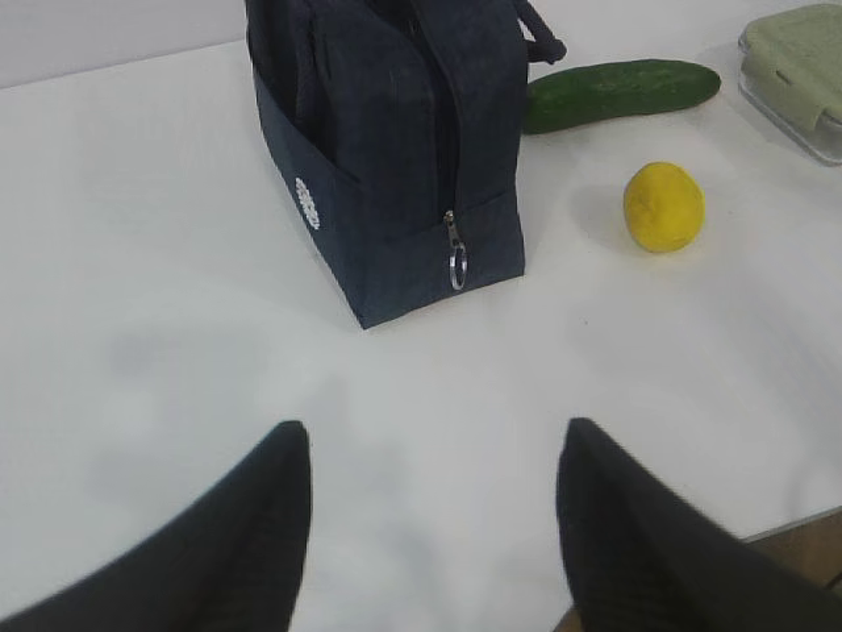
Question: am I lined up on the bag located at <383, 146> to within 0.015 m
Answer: no

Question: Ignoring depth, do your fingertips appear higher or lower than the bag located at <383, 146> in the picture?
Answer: lower

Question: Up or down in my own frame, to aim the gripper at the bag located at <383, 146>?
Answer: up

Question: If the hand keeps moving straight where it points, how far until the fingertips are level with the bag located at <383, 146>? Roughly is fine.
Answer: 0.21 m

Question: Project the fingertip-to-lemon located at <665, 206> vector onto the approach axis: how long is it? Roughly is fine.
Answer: 0.32 m

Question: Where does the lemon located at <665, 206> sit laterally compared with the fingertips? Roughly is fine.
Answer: 0.16 m right

